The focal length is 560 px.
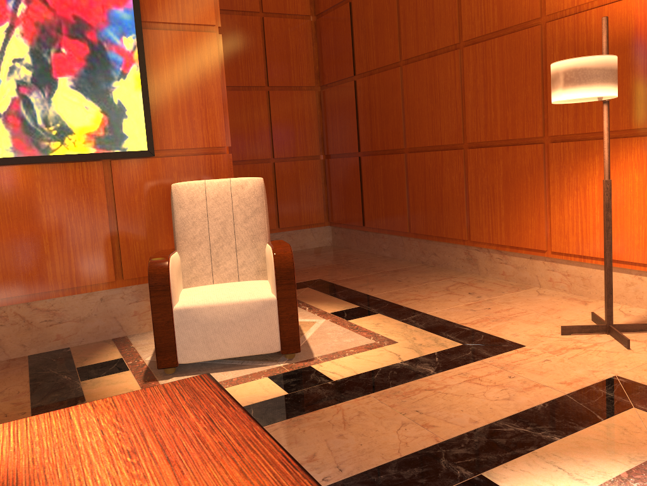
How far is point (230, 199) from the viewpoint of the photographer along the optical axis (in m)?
3.25

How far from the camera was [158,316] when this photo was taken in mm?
2799

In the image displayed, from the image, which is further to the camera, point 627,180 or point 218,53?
point 218,53

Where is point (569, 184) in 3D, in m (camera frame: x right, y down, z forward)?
(1.64, -0.24, 3.73)

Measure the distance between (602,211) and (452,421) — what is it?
2.05 m

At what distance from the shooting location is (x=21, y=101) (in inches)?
124

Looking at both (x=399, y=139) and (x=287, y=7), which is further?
(x=287, y=7)

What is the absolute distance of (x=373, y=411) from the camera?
2.30 m

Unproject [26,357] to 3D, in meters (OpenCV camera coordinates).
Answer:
(-1.76, 0.81, 3.31)

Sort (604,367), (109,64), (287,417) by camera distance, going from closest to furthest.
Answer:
(287,417) → (604,367) → (109,64)

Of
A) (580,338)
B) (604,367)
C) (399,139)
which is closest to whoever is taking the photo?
(604,367)

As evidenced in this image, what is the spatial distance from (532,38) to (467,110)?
30.9 inches

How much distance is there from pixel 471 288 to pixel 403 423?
86.9 inches

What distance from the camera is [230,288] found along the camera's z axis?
300cm

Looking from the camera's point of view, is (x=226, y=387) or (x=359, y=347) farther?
(x=359, y=347)

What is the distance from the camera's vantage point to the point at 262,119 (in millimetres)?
6242

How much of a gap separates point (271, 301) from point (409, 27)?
10.5ft

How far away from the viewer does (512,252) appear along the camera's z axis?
431 centimetres

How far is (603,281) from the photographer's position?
12.0ft

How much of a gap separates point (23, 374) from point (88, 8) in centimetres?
210

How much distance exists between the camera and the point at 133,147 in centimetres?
345

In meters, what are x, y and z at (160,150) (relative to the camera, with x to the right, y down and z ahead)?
(-1.05, -0.45, 3.62)

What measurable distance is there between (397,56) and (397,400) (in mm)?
3661
